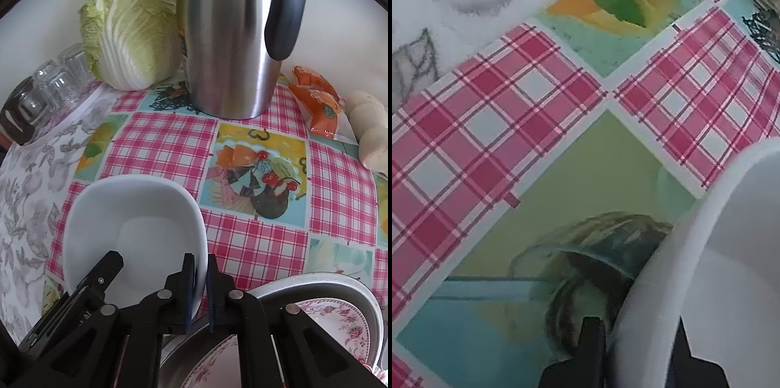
<question>What depth would a depth sensor at the camera report for the spot at pixel [676, 183] (millimetres)?</question>
<answer>165</answer>
<question>Check whether the distance from the camera to the spot at pixel [508, 330] exceeds 60 mm.</question>
<answer>Yes.</answer>
<question>Which sits in front relative to the camera, the spot at pixel [431, 295] or the spot at pixel [597, 288]?</question>
<answer>spot at pixel [431, 295]</answer>
